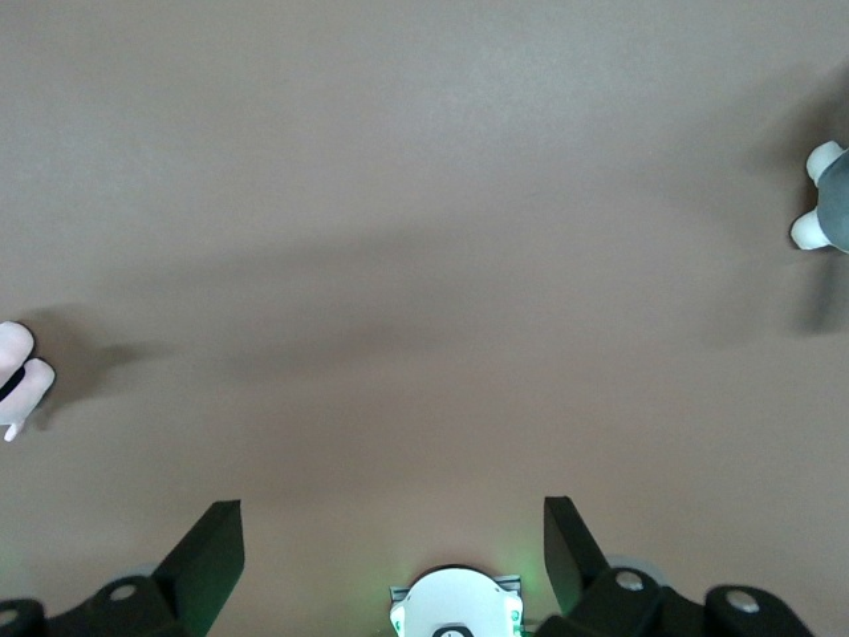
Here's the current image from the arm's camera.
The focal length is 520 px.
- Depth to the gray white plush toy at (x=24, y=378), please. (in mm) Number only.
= 599
